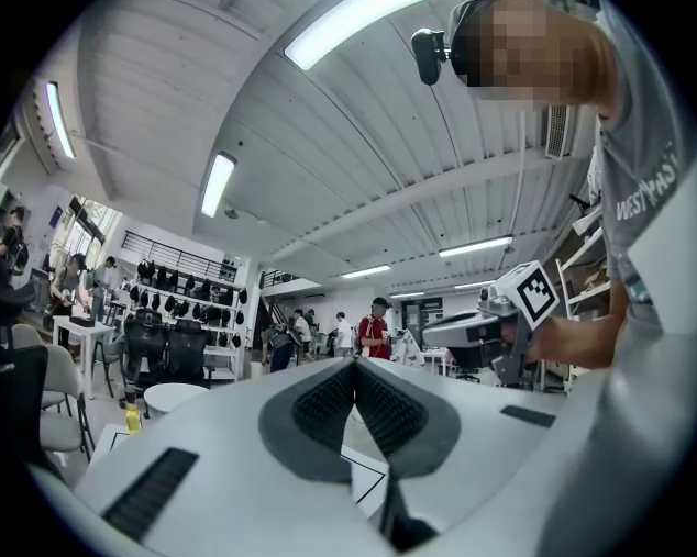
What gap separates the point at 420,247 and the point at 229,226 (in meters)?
3.835

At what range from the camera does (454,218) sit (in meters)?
2.275

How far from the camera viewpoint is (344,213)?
243.4cm

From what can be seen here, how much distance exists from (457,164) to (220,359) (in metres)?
5.484

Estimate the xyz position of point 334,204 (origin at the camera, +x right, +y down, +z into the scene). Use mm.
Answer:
(-199, -1056, 2255)

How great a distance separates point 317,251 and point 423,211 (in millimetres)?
2282

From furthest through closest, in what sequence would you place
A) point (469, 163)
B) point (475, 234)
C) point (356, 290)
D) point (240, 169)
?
1. point (356, 290)
2. point (475, 234)
3. point (240, 169)
4. point (469, 163)

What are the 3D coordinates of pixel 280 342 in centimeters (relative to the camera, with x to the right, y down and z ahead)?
(-125.1, 118.3, 285.4)

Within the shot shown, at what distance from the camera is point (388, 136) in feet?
4.128

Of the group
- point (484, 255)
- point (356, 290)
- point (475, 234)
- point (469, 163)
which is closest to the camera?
point (469, 163)

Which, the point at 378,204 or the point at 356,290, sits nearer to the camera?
the point at 378,204

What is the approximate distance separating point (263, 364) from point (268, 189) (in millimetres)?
3067

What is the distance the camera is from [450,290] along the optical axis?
4844 mm

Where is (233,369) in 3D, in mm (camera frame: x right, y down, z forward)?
(-2217, 1765, 2614)

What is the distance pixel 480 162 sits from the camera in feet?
4.145

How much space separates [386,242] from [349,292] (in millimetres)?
2586

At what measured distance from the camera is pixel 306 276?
4544mm

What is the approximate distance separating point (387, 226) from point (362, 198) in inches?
30.79

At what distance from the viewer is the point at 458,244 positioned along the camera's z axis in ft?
9.884

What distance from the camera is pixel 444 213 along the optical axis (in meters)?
2.212

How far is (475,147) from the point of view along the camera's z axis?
1163 mm

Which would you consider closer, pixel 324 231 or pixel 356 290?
pixel 324 231

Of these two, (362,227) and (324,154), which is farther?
(362,227)
